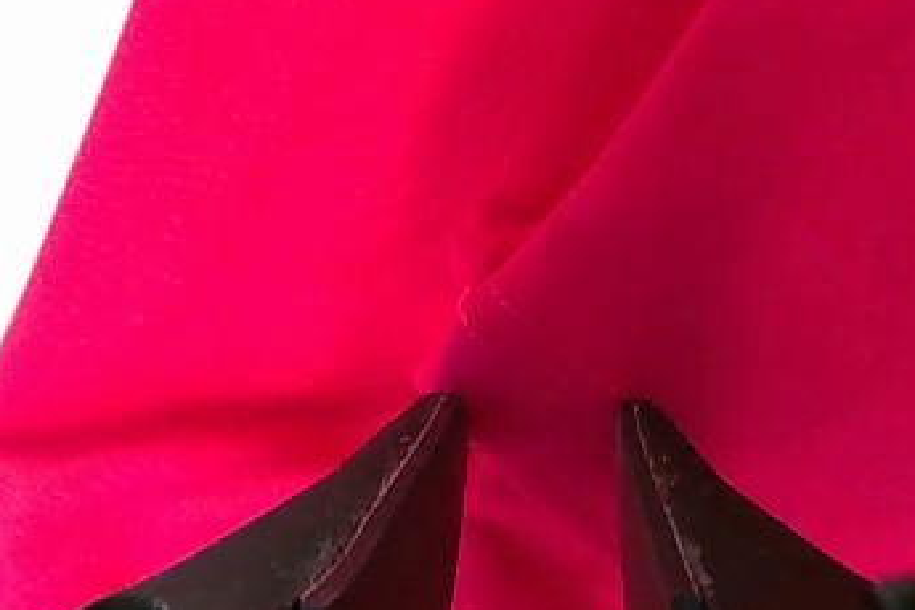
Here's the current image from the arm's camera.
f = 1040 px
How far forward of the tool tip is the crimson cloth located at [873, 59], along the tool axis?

3cm

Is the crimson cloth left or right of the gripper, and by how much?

4cm to the right

